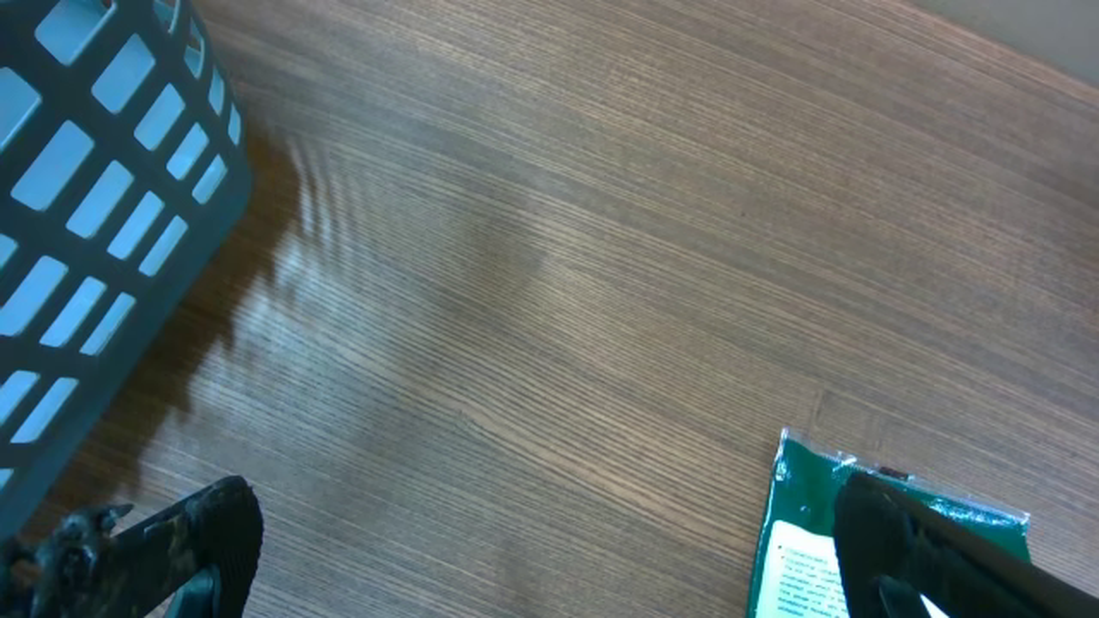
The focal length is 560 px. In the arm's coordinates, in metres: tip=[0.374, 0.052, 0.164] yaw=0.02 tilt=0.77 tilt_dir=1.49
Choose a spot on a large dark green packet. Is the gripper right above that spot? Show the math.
Large dark green packet: pixel (811, 472)
Spot straight below the gripper: (510, 493)
Offset right in the image ≈ 0.148 m
Offset up in the image ≈ 0.010 m
Image right, in the arm's axes = (cos(yaw), sin(yaw)) = (cos(0.02), sin(0.02)) = (1.000, 0.020)
Image up, in the arm's axes = (-sin(yaw), cos(yaw)) = (-0.020, 1.000)
Move = offset right × image right + offset up × image up = 0.148 × (1.000, 0.020) + 0.010 × (-0.020, 1.000) = (0.148, 0.013) m
Target = tip + move = (0.374, 0.052) + (0.148, 0.013) = (0.522, 0.065) m
Length of the move = √(0.148² + 0.013²) = 0.149 m
Lined up (within 0.02 m)? 0.149 ≥ 0.02, so no
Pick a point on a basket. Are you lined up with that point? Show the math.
Basket: pixel (124, 165)
Spot straight below the gripper: (510, 493)
Offset right in the image ≈ -0.137 m
Offset up in the image ≈ 0.105 m
Image right, in the arm's axes = (cos(yaw), sin(yaw)) = (cos(0.02), sin(0.02)) = (1.000, 0.020)
Image up, in the arm's axes = (-sin(yaw), cos(yaw)) = (-0.020, 1.000)
Move = offset right × image right + offset up × image up = -0.137 × (1.000, 0.020) + 0.105 × (-0.020, 1.000) = (-0.139, 0.102) m
Target = tip + move = (0.374, 0.052) + (-0.139, 0.102) = (0.235, 0.154) m
Length of the move = √((-0.139)² + 0.102²) = 0.172 m
Lined up (within 0.02 m)? 0.172 ≥ 0.02, so no
